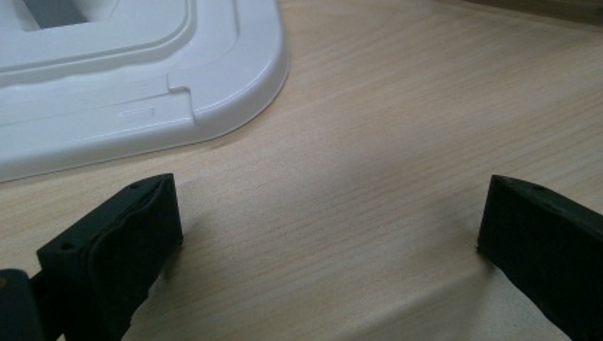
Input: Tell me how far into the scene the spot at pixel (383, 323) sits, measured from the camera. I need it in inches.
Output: 3.5in
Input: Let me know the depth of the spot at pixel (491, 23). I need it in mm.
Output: 141mm
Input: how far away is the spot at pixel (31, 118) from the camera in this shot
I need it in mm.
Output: 110mm
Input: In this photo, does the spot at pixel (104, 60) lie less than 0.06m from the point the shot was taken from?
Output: nope
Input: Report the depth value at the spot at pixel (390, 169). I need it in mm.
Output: 109mm
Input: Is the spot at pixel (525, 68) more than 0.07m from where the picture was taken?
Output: yep
